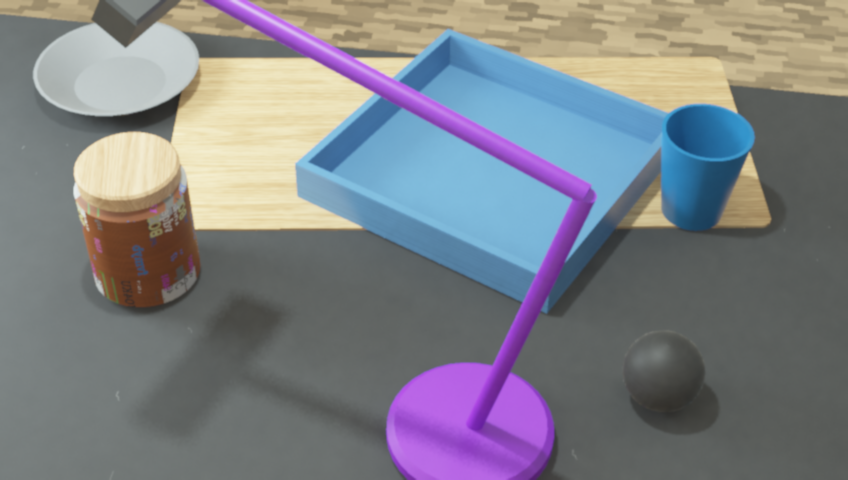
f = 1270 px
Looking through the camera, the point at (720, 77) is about 1176 millimetres away.
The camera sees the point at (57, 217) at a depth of 1033 millimetres.
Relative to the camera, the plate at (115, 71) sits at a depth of 1170 millimetres.
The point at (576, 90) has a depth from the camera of 1111 millimetres.
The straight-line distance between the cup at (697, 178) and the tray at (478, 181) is 185 millimetres.
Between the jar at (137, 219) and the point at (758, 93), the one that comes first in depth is the jar at (137, 219).
